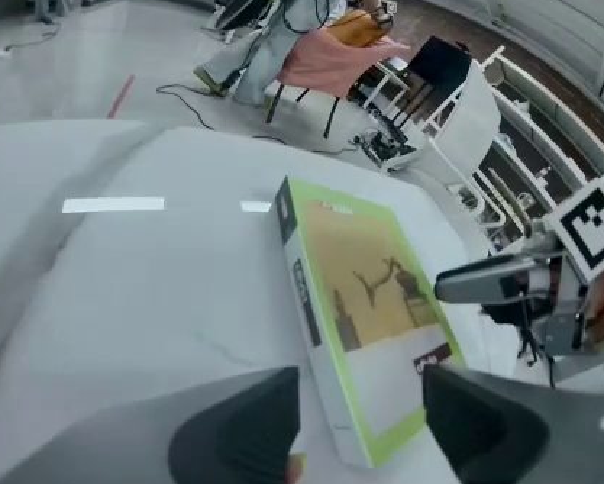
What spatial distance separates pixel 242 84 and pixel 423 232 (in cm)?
140.3

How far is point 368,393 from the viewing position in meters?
0.121

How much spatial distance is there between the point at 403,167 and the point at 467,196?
2.265 metres

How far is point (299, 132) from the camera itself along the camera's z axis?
142.7cm

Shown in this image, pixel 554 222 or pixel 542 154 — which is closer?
pixel 554 222

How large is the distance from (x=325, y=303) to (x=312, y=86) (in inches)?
59.08

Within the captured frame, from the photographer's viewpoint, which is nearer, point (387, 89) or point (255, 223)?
point (255, 223)

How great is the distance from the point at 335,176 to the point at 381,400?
301mm

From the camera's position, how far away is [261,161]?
10.62 inches

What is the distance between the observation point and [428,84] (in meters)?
2.708

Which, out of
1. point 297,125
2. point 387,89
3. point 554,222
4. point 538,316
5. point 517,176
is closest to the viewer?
point 554,222

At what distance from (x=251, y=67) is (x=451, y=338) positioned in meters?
1.545

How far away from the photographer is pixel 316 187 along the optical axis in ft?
0.758

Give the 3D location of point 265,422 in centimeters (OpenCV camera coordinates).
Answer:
(-1.6, 6.0, 6.3)

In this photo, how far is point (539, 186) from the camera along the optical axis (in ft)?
4.505

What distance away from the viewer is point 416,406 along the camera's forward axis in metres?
0.123

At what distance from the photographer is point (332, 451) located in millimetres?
112

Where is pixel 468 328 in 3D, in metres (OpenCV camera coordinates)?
(0.257, 0.138, 0.263)

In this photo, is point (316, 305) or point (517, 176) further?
point (517, 176)

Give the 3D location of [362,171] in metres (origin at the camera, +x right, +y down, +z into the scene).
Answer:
(0.112, -0.137, 0.400)

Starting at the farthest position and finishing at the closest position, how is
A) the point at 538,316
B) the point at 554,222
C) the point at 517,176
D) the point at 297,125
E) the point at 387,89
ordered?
1. the point at 387,89
2. the point at 517,176
3. the point at 297,125
4. the point at 538,316
5. the point at 554,222

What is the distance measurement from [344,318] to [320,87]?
5.047 feet

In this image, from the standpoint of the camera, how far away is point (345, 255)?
19.1 centimetres
